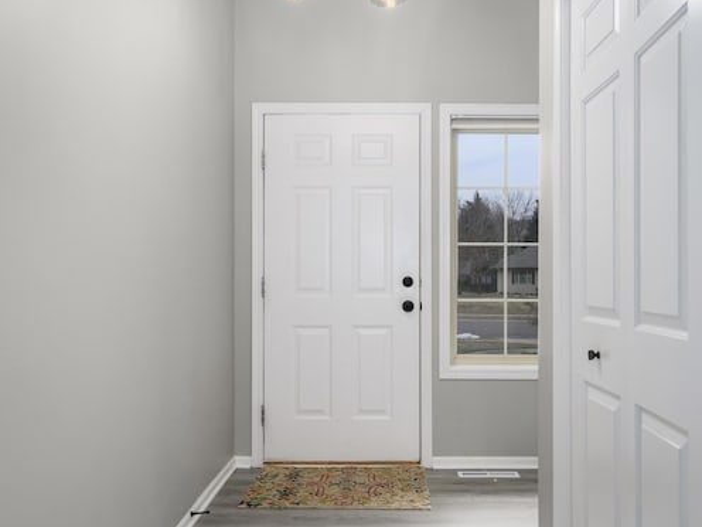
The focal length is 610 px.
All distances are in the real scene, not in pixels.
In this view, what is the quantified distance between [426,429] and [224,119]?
213cm

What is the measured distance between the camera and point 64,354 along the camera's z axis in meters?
1.74

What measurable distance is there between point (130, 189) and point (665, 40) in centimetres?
174

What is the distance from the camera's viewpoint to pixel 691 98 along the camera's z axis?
1.19 m

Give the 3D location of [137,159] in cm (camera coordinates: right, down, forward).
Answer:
(-77, -38, 229)

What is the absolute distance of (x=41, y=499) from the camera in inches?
63.7

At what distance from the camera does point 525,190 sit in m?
3.66

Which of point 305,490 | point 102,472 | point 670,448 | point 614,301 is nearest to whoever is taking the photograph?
point 670,448

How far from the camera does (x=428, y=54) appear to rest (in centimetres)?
362

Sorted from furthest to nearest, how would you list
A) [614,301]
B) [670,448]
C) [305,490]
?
[305,490] > [614,301] > [670,448]

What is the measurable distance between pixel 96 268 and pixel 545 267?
1.49m

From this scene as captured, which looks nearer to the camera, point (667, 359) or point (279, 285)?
point (667, 359)

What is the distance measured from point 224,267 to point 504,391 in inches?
70.0

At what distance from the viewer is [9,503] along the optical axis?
1480 millimetres

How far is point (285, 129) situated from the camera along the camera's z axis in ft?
12.1

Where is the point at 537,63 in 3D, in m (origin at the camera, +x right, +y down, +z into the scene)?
(1.10, -1.18, 3.58)

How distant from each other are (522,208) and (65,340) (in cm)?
271

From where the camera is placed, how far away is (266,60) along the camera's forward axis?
368 centimetres

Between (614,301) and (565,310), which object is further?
(565,310)

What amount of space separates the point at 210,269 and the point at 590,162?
206cm

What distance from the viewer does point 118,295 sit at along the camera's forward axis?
2.10 metres

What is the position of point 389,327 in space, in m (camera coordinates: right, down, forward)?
(0.23, 0.38, 3.63)

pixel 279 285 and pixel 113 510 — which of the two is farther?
pixel 279 285
